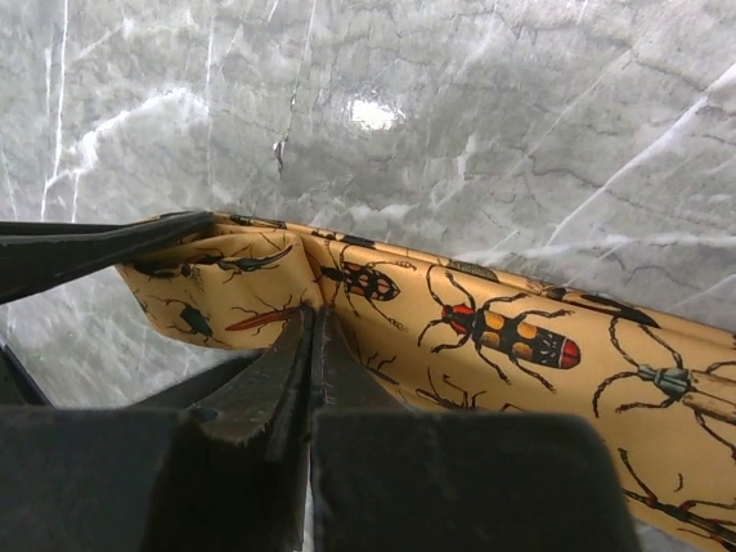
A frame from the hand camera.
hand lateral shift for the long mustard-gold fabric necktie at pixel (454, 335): Right 3.3 centimeters
